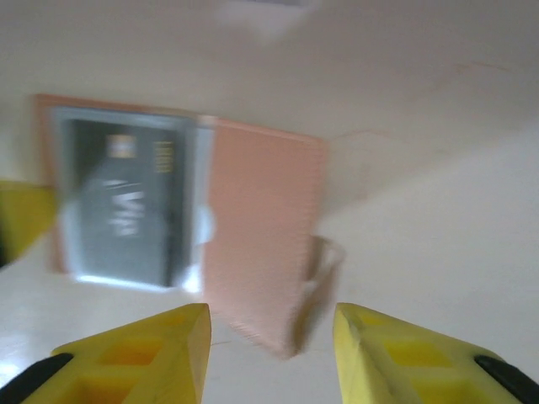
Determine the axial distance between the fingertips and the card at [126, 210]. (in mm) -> Roughly 82 mm
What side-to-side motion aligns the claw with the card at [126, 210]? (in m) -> Left 0.076 m
